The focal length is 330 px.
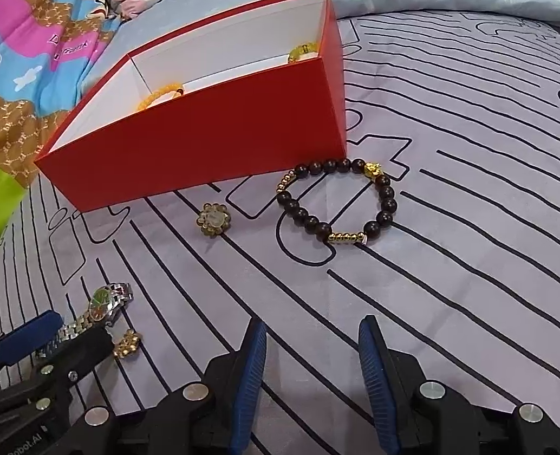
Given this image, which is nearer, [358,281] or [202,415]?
[202,415]

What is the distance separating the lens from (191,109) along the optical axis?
0.166 m

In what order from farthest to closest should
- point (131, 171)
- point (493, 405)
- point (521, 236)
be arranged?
point (131, 171) > point (521, 236) > point (493, 405)

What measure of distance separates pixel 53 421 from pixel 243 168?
0.167 metres

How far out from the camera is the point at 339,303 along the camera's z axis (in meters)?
0.139

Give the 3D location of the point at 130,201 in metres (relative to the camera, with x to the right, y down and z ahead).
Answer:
(-0.113, -0.020, 0.236)

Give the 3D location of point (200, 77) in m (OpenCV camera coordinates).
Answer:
(-0.090, -0.164, 0.335)

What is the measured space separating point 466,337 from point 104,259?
8.63 inches

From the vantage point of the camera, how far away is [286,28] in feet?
0.933

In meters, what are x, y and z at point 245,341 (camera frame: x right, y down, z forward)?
(-0.012, 0.037, 0.105)

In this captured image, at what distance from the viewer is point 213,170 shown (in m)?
0.204

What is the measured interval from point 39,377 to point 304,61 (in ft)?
0.600

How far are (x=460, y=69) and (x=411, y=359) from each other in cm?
22.8

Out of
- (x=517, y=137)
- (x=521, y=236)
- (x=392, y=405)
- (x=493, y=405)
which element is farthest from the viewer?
(x=517, y=137)

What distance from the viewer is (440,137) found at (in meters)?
0.176

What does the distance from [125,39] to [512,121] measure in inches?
26.08

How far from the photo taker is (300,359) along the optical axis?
130 millimetres

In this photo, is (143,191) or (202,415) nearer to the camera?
(202,415)

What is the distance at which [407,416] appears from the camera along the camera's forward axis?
2.58 inches

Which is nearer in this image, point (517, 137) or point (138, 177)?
point (517, 137)

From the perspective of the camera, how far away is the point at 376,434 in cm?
10.2

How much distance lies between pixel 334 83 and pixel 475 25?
0.223m

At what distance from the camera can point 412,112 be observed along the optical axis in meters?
0.196
